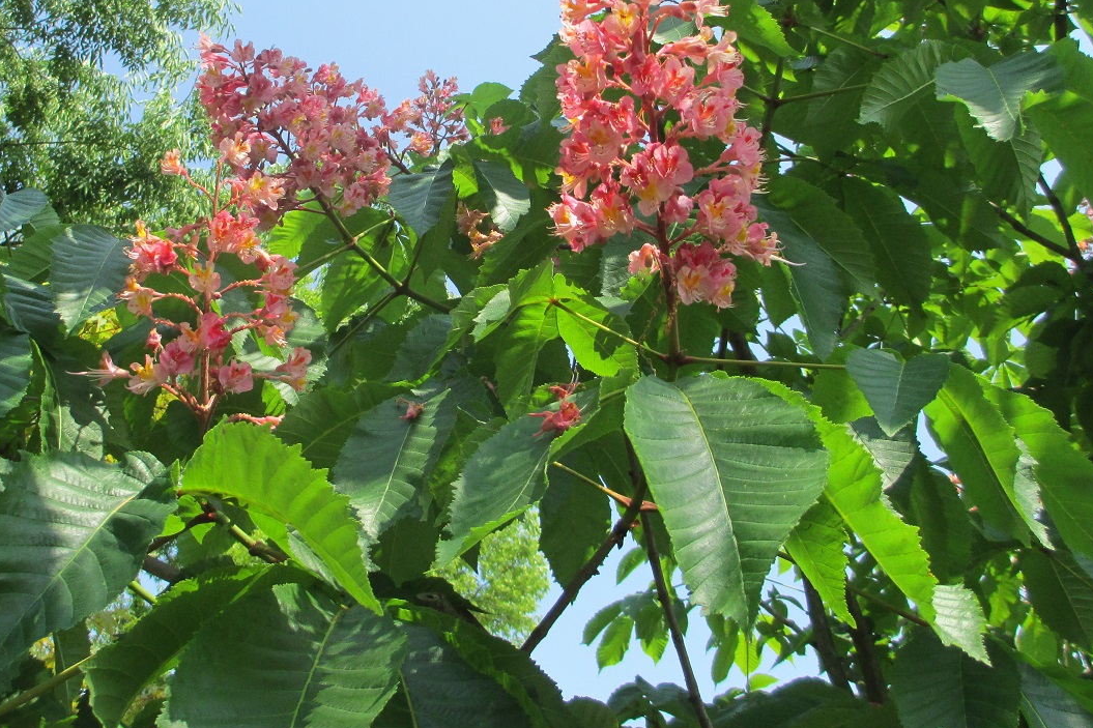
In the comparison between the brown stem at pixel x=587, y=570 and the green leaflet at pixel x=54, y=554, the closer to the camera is the green leaflet.
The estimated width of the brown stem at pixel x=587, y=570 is 0.8cm.
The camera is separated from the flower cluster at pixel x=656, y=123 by 60.8cm.
